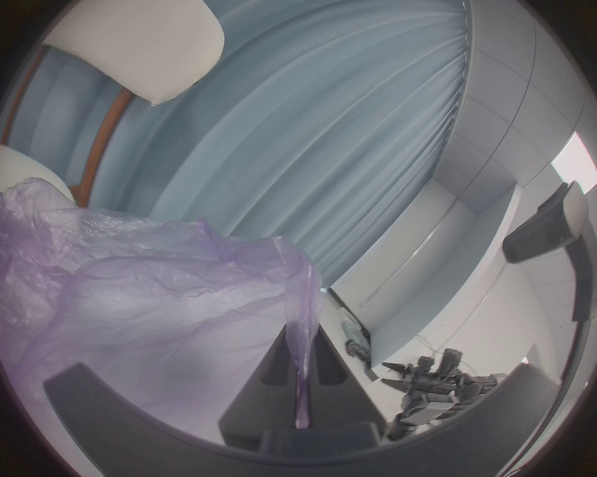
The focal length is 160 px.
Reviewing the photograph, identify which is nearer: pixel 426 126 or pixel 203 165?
pixel 203 165

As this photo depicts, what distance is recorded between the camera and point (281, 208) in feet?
1.917

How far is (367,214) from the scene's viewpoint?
124.4 cm

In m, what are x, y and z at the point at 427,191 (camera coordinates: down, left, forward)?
(-0.852, -2.293, 2.312)

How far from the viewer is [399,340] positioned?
1.355m

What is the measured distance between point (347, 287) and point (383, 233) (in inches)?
41.21

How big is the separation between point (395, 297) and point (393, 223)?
3.975ft

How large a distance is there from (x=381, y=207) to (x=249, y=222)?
50.02 inches

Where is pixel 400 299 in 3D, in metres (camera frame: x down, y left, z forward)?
(0.973, -1.632, 2.216)

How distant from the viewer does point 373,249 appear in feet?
8.150

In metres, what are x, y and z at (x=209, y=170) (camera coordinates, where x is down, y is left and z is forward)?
(-0.179, 0.233, 0.371)

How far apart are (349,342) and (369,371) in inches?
14.61

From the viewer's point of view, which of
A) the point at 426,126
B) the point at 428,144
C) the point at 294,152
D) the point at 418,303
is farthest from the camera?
the point at 418,303

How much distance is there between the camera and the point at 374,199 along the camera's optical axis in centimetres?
113.0

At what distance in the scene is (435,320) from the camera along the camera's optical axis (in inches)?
44.27

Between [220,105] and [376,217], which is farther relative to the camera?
[376,217]

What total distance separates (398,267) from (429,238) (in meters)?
0.746

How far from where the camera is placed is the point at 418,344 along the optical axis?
3.731 feet

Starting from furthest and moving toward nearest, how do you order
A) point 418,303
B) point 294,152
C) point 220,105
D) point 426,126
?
1. point 418,303
2. point 426,126
3. point 294,152
4. point 220,105

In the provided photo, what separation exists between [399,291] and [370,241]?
1.051 metres

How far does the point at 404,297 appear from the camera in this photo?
2.200 m

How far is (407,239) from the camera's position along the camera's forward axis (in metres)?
2.350

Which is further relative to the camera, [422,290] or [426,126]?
[422,290]
